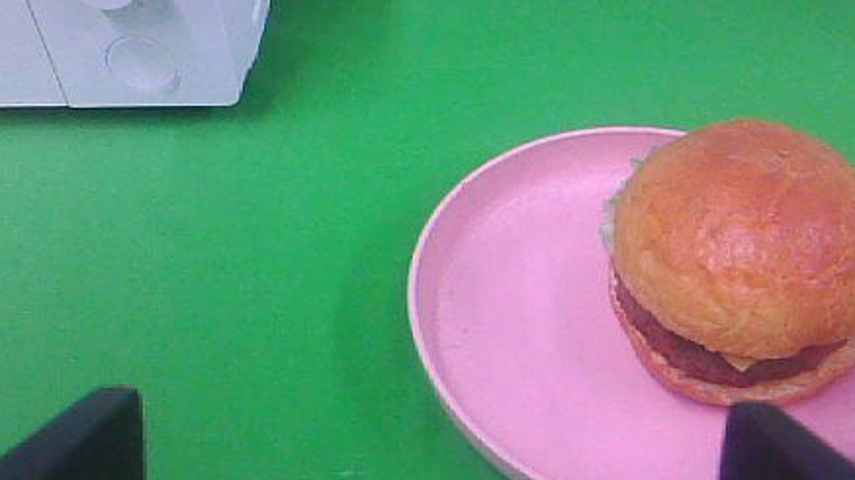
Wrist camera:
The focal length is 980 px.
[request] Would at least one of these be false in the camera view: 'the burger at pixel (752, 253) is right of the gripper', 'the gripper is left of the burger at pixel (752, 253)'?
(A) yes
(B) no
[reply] B
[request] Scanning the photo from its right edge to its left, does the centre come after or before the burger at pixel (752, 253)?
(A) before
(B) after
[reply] B
